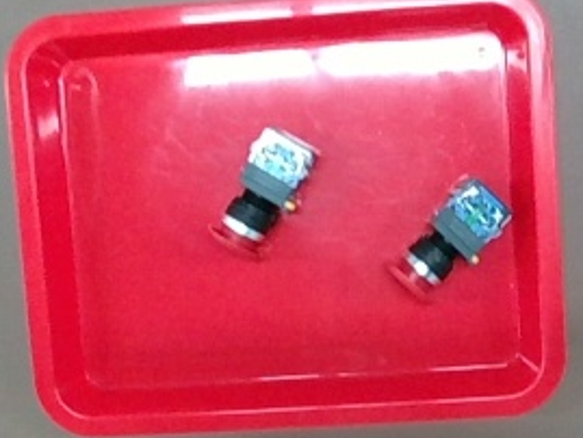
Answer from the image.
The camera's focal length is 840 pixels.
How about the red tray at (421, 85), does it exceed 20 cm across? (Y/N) Y
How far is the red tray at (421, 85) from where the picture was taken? About 53.1 cm from the camera.
